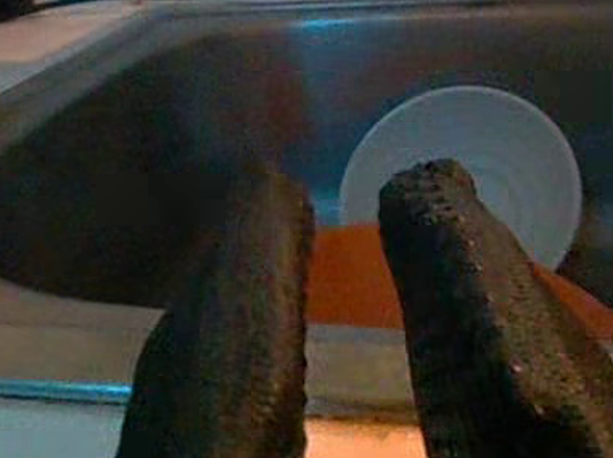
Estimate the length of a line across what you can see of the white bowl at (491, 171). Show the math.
Real size ~ 15.6 cm
Opposite edges: (359, 144), (581, 190)
Apparent size = sqrt((581 - 359)**2 + (190 - 144)**2) = 227 px
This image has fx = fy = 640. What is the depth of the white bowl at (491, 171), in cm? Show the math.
Depth = focal length * real size / apparent size = 640 * 15.6 / 227 = 44.0 cm
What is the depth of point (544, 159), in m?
0.43
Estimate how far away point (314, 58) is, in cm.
50.3
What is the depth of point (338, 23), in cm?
49.9
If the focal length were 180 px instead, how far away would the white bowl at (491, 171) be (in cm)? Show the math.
Depth = focal length * real size / apparent size = 180 * 15.6 / 227 = 12.4 cm
